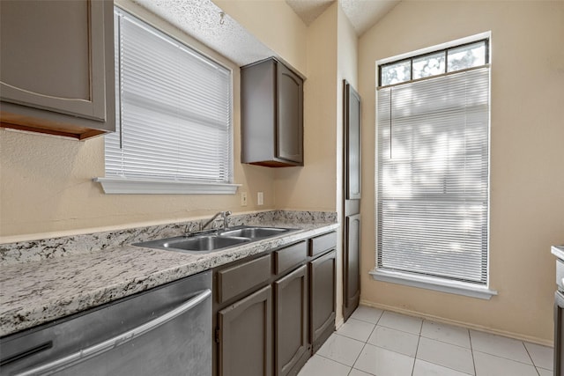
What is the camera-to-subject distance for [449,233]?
2.54 metres

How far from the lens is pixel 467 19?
8.05 ft

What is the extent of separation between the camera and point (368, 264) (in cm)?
292

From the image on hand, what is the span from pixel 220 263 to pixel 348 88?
2.09 meters

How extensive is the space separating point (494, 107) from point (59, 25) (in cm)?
303

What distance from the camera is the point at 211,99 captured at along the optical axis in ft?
6.89

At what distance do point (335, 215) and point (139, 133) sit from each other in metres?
1.65

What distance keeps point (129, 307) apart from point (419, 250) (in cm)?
265

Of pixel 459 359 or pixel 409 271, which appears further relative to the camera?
pixel 409 271

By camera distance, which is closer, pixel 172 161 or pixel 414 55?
pixel 172 161

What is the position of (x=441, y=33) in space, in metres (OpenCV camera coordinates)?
(1.56, -1.51, 2.57)

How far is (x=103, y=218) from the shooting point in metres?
1.38

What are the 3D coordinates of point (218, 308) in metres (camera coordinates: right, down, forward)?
(-0.28, 0.54, 1.17)

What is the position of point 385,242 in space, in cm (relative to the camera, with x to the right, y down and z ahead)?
(112, 59, 285)

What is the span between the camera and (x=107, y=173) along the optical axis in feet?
4.75

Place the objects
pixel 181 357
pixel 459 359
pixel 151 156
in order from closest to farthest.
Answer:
pixel 181 357 < pixel 151 156 < pixel 459 359

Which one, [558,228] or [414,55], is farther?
[414,55]

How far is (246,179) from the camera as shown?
2381mm

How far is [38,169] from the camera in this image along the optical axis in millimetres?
1150

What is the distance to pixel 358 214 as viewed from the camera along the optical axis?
2865mm

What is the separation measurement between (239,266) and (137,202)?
0.75m

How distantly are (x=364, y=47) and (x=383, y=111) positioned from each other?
770 mm

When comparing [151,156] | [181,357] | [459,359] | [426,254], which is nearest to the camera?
[181,357]
